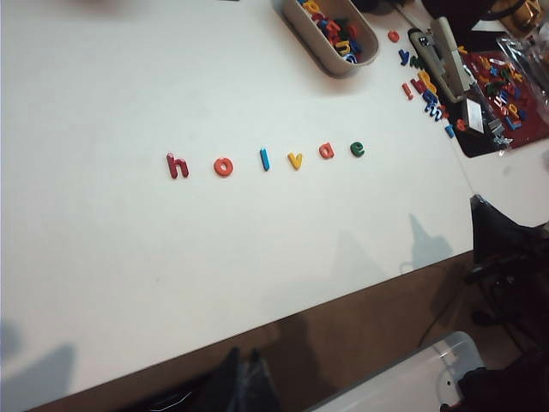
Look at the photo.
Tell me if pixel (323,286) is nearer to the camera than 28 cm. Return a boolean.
False
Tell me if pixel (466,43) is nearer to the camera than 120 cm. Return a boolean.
True
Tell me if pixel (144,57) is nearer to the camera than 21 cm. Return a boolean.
False
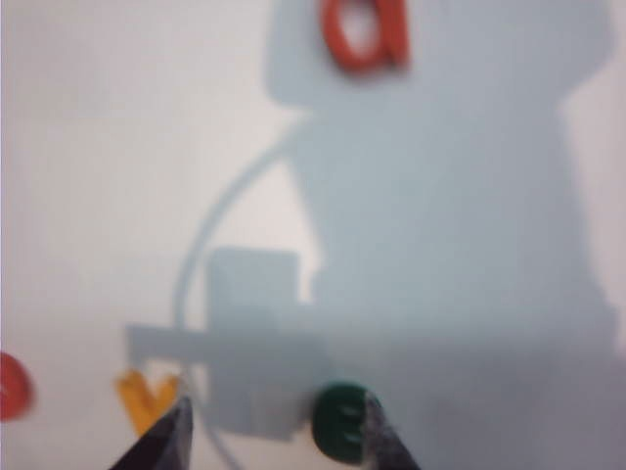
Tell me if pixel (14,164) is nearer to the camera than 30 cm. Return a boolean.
True
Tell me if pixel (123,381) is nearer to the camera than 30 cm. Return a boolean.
True
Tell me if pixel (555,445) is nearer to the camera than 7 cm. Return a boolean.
False
